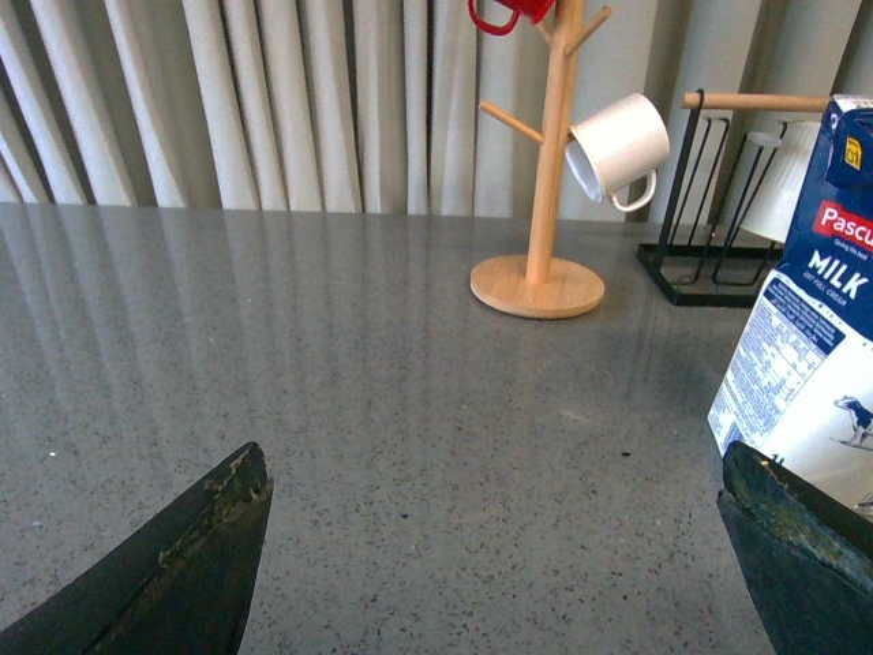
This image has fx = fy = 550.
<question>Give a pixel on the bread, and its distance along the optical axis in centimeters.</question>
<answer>I can't find the bread in this picture.</answer>
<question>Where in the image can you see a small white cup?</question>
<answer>x=617, y=149</answer>
